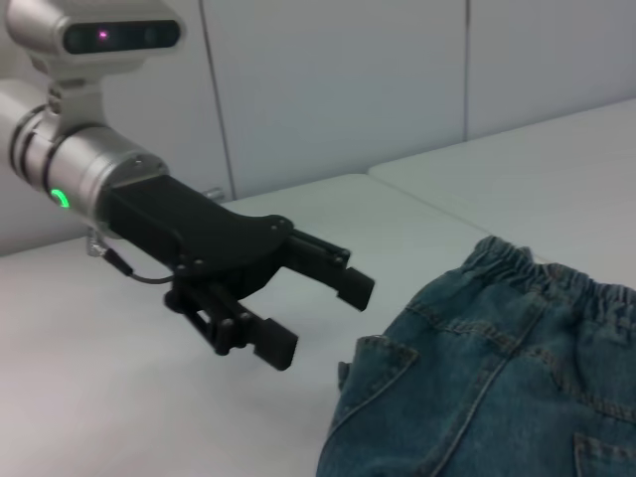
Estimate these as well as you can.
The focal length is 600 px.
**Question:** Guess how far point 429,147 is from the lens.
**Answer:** Roughly 97 centimeters from the viewpoint.

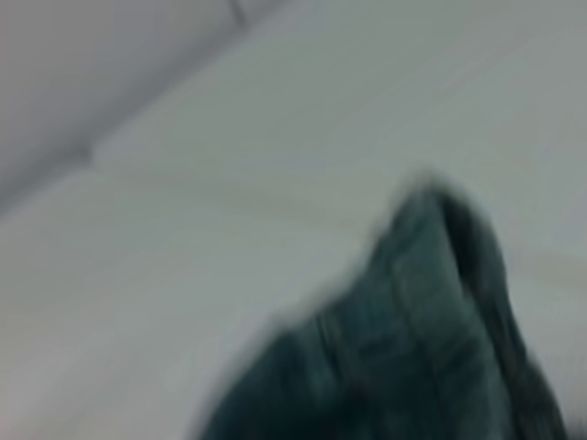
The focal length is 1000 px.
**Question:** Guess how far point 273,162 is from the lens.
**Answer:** Roughly 65 centimeters from the viewpoint.

